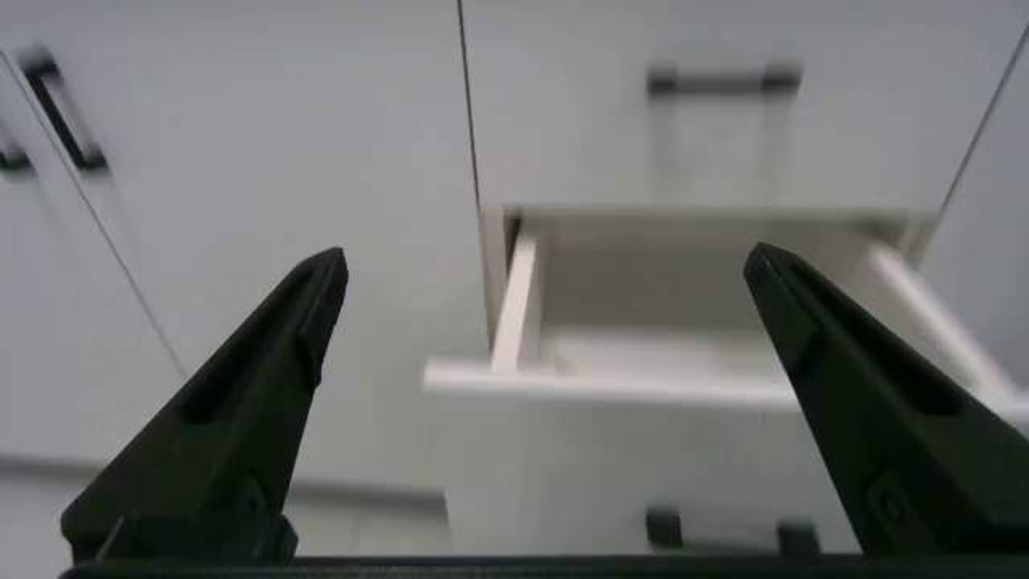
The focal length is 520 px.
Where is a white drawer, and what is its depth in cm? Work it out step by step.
Position in the image: (852, 147)
Edges: (471, 106), (986, 106)
Span in pixels = 986 - 471 = 515 px
True span ~ 37.0 cm
Distance = focal length * true span / span in pixels = 520 * 37.0 / 515 = 37.4 cm
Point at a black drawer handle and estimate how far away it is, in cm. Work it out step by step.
Position in the image: (774, 82)
Edges: (647, 83), (799, 80)
Span in pixels = sqrt((799 - 647)**2 + (83 - 80)**2) = 152 px
True span ~ 10.7 cm
Distance = focal length * true span / span in pixels = 520 * 10.7 / 152 = 36.6 cm
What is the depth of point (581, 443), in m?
0.28
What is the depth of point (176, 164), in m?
0.45
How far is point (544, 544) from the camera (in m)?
0.35
